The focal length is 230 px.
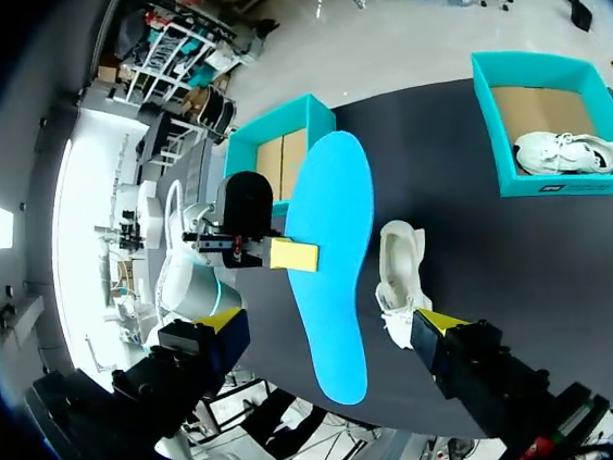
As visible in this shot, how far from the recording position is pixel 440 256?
439 millimetres

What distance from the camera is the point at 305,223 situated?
199mm

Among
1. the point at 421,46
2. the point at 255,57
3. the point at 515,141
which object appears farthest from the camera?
the point at 255,57

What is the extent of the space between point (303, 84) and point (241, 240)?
214.8 centimetres

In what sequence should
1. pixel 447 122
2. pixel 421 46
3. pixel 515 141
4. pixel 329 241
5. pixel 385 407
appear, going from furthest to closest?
1. pixel 421 46
2. pixel 385 407
3. pixel 447 122
4. pixel 515 141
5. pixel 329 241

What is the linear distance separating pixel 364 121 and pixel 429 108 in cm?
18.9

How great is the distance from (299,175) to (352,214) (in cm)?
7.3

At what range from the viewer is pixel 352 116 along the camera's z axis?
0.604m

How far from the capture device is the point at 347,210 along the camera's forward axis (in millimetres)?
172

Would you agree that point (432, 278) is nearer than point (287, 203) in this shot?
Yes

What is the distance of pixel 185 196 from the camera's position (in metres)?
1.340

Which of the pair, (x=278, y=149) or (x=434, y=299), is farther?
(x=278, y=149)

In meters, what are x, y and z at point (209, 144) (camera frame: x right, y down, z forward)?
(-0.618, -0.527, 1.266)

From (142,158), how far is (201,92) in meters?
1.452

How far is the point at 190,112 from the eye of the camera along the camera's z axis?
10.811 ft

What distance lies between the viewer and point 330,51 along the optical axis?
1.697 metres

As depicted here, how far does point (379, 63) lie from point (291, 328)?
6.180 feet

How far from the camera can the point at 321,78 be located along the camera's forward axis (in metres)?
1.740

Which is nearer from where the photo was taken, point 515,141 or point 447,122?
point 515,141

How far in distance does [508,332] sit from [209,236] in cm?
58.2

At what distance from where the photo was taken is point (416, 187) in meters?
0.483

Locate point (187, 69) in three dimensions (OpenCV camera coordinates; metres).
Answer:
(-1.932, -2.447, 2.529)

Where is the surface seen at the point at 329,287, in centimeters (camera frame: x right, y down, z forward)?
(1.8, 4.6, 17.9)
